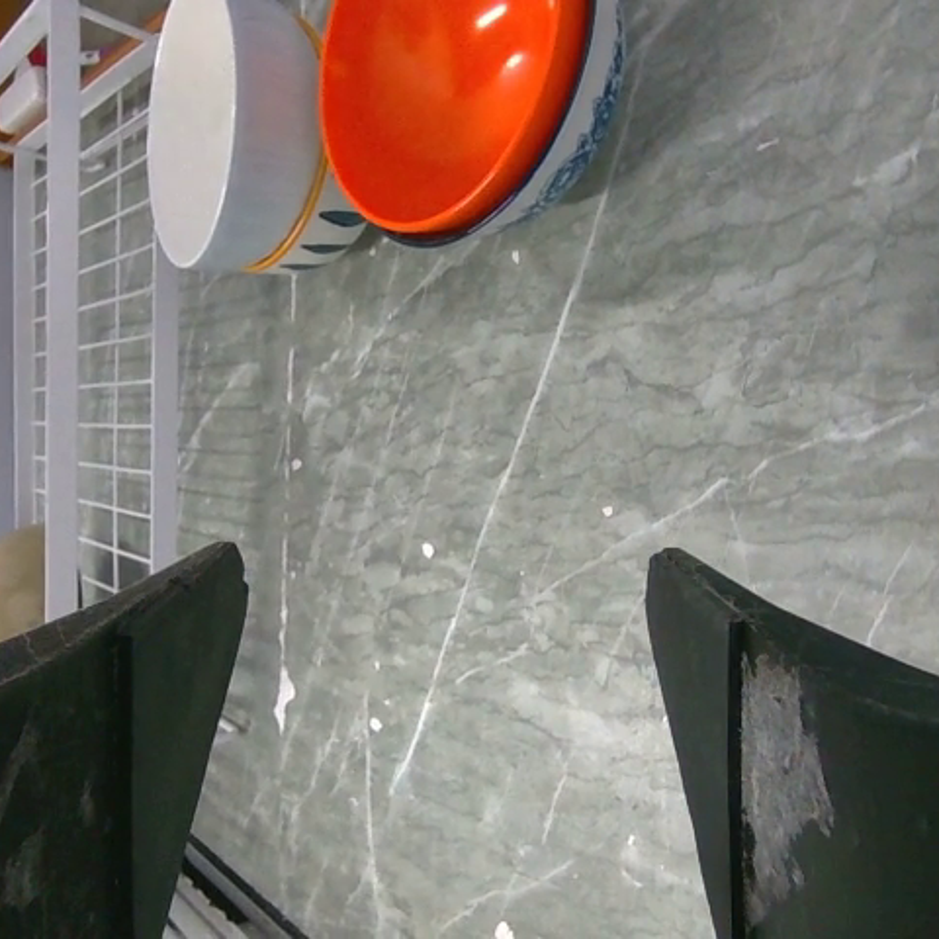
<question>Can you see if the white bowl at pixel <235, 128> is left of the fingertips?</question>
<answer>Yep.</answer>
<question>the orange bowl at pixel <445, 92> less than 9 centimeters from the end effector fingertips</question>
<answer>Nope.</answer>
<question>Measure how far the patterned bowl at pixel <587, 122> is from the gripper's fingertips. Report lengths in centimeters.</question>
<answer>14.8 centimeters.</answer>
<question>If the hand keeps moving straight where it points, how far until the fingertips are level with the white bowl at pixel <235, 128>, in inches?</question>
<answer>7.5 inches.</answer>
